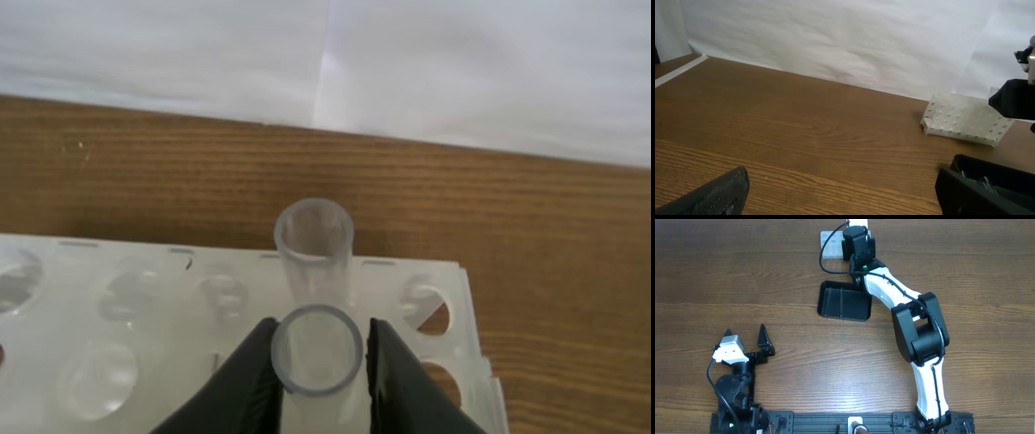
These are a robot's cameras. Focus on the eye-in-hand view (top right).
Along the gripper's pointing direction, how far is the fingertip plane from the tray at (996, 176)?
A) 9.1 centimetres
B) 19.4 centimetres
B
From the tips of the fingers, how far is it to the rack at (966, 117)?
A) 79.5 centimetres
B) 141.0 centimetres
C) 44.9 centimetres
C
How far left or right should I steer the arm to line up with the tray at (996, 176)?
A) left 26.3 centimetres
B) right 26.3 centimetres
B
